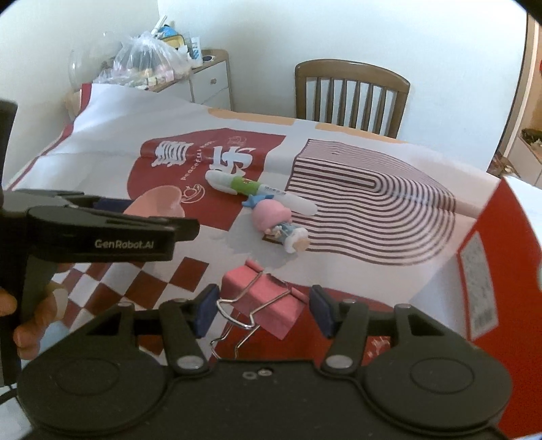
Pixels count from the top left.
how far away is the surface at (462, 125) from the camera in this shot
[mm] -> 766 millimeters
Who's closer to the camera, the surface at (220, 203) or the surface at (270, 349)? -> The surface at (270, 349)
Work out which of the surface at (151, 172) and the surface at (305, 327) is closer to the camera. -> The surface at (305, 327)
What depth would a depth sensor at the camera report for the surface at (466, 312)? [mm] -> 174 millimeters
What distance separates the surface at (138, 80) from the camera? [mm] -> 580 millimeters
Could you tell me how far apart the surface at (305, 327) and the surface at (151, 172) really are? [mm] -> 296 millimeters
